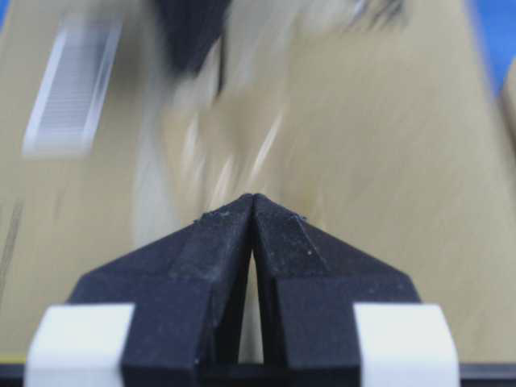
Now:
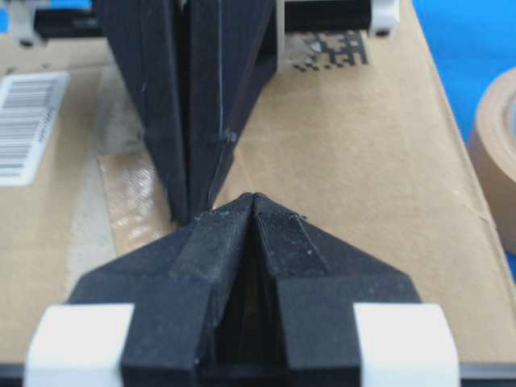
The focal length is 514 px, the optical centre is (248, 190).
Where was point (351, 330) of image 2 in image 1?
on the gripper
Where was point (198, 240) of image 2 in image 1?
on the gripper
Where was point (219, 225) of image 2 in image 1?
on the gripper
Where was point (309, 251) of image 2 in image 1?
on the gripper
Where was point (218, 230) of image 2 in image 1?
on the gripper
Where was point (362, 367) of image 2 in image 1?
on the gripper
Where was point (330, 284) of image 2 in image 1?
on the gripper
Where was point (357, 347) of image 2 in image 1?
on the gripper
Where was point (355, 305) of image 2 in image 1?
on the gripper
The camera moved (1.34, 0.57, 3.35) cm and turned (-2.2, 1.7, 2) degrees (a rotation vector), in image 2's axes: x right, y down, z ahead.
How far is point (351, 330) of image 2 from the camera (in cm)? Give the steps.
Same point in image 1: it moves with the camera, so can't triangulate
Depth by eye ≈ 6.4 cm
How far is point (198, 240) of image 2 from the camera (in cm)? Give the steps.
Same point in image 1: it moves with the camera, so can't triangulate
Depth by eye ≈ 9.2 cm
